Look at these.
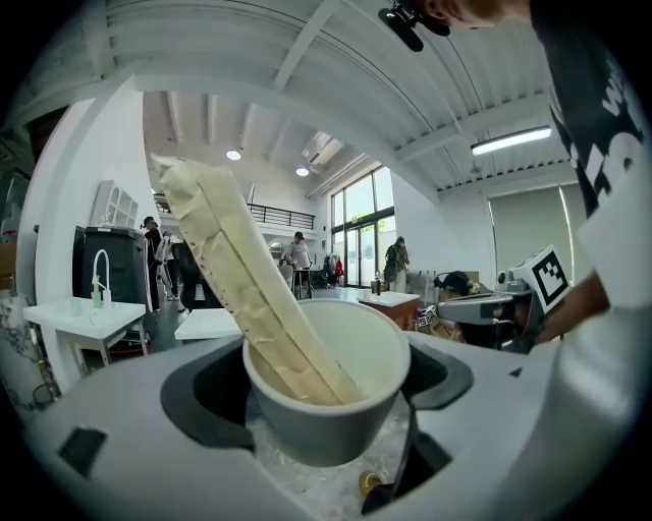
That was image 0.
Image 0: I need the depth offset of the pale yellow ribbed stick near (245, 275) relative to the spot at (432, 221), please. Approx. -10.3 feet.
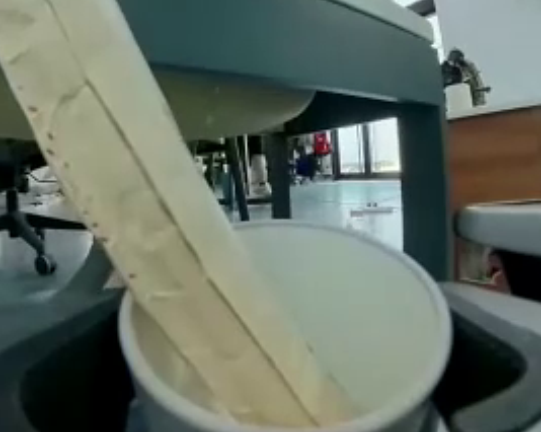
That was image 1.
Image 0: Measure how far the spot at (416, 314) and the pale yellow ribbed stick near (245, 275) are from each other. Approx. 4.6 feet.
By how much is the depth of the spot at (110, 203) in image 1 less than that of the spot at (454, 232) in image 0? 8.9 feet.
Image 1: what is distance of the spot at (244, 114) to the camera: Approx. 1.0 feet.
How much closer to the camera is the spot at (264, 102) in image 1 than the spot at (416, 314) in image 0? 2.7 feet.
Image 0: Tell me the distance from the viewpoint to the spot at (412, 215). Approx. 11.9 feet.
